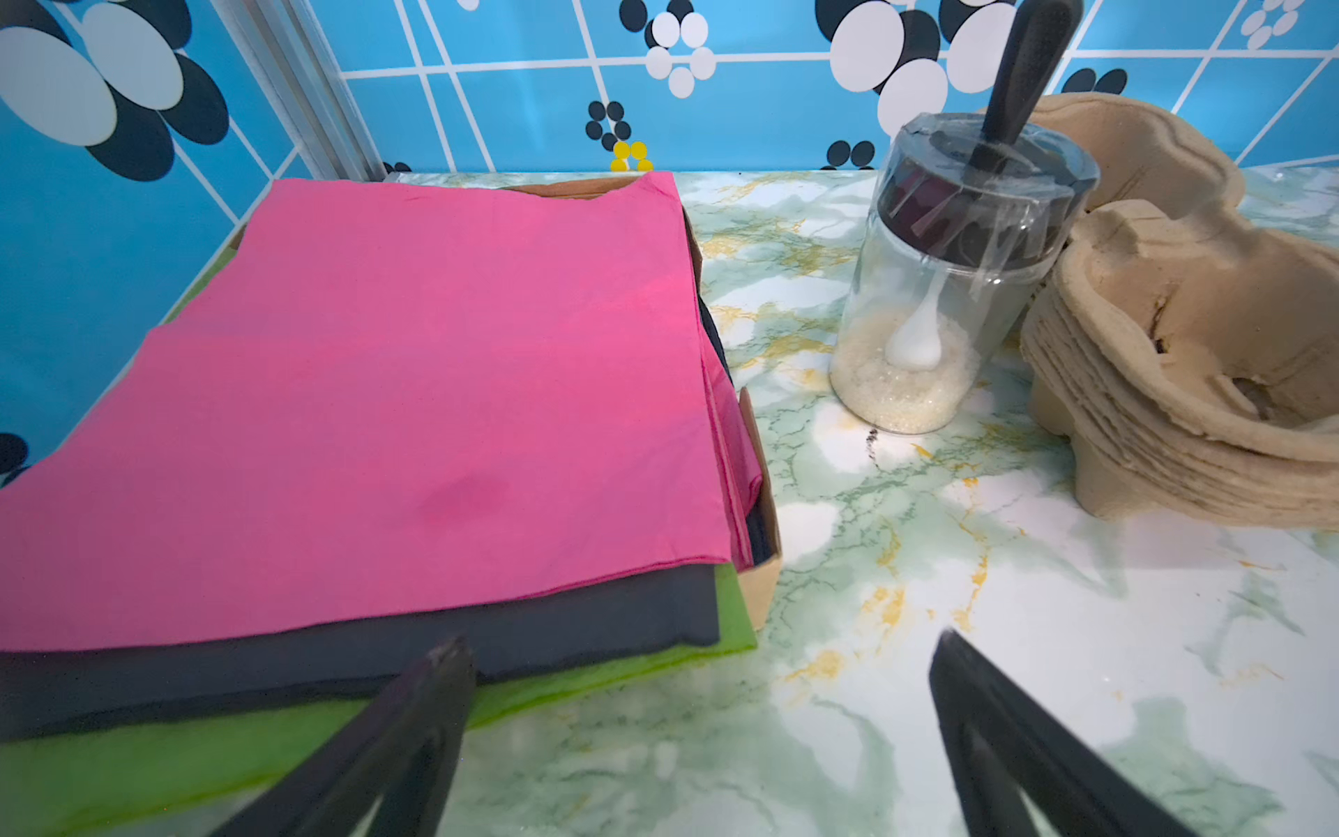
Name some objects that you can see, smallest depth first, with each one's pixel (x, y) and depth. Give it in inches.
- black cloth: [647, 613]; 4.2 in
- cardboard box: [758, 584]; 5.2 in
- pink cloth: [740, 468]; 5.8 in
- glass jar: [962, 230]; 5.9 in
- pink cloth: [391, 399]; 6.4 in

